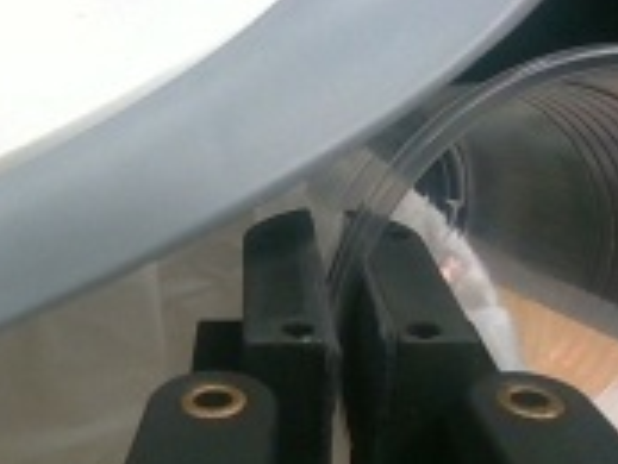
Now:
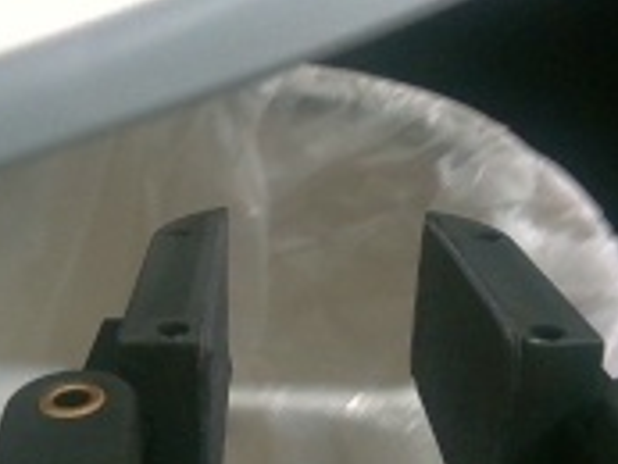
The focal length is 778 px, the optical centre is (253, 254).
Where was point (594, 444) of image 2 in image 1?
on the gripper
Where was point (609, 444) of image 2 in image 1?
on the gripper
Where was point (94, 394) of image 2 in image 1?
on the gripper
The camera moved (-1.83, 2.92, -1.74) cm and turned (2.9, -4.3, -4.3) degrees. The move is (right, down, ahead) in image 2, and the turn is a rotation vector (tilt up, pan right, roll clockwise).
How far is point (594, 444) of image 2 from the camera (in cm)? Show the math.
Same point in image 1: it moves with the camera, so can't triangulate
Estimated depth ≈ 7.3 cm
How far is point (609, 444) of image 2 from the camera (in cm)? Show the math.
Same point in image 1: it moves with the camera, so can't triangulate
Estimated depth ≈ 7.0 cm
